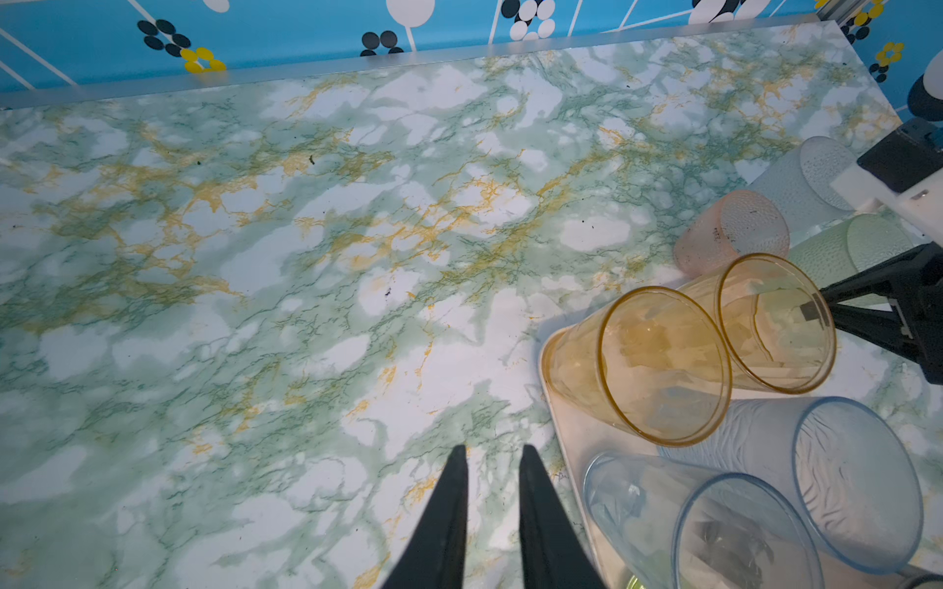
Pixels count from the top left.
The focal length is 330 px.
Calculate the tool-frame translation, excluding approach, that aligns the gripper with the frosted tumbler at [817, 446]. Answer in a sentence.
The alignment correction needed for the frosted tumbler at [817, 446] in gripper coordinates is 23.6 cm right and 12.6 cm down.
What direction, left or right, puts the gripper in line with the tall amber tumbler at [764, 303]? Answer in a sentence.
With respect to the fingers, the tall amber tumbler at [764, 303] is located on the right.
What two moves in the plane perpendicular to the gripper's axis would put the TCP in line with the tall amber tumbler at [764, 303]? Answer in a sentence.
The in-plane displacement from the gripper axis to the tall amber tumbler at [764, 303] amounts to 20.6 cm right and 4.4 cm down.
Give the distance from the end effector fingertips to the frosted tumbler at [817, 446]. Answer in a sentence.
The frosted tumbler at [817, 446] lies roughly 28.4 cm from the fingertips.
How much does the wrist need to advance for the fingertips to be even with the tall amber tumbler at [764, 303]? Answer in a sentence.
The remaining forward travel before the fingers are even with the tall amber tumbler at [764, 303] is 14.8 cm.
